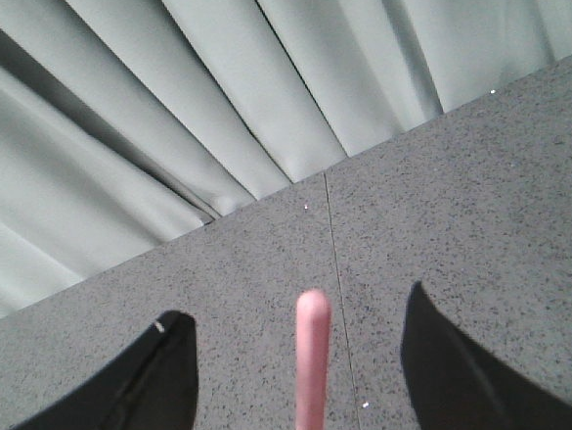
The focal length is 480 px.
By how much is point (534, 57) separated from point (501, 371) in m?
0.47

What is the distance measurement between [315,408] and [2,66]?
441 mm

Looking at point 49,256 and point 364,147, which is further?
point 49,256

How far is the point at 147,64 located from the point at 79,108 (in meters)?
0.08

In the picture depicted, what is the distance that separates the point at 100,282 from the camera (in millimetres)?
613

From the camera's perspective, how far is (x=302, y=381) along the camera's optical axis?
13.7 centimetres

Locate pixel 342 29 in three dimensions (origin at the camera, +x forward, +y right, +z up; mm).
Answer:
(451, 53, 173)

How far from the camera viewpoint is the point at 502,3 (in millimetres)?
438

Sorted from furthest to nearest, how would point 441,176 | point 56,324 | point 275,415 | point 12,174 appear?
point 56,324, point 12,174, point 441,176, point 275,415

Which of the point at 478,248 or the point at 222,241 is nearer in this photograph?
the point at 478,248

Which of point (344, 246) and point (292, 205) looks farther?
point (292, 205)

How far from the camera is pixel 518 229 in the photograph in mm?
355

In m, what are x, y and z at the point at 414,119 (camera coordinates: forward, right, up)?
(0.507, 0.135, 0.100)

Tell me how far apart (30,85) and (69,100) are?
1.37 inches

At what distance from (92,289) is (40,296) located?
104mm

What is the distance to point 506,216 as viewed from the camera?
36.8cm

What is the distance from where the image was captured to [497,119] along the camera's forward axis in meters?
0.45

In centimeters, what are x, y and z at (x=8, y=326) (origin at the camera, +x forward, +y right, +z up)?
(65.5, -37.3, -15.0)

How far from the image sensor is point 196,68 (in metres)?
0.47

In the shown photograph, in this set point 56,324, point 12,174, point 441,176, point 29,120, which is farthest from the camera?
point 56,324

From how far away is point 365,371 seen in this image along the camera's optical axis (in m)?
0.34

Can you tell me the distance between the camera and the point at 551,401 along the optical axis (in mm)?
73

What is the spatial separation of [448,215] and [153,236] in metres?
0.37
